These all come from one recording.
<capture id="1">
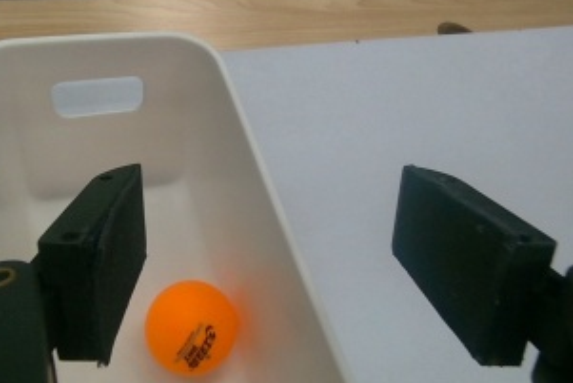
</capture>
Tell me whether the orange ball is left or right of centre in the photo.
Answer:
left
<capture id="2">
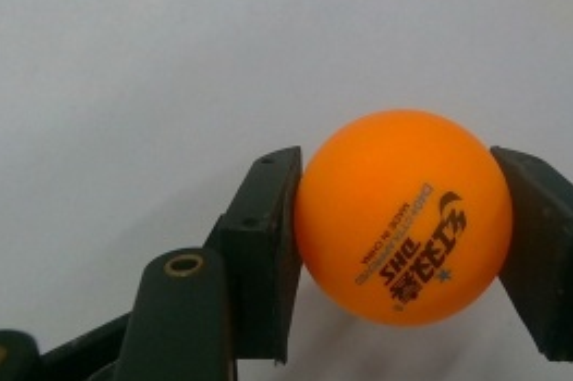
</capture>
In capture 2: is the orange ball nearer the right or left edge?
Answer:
right
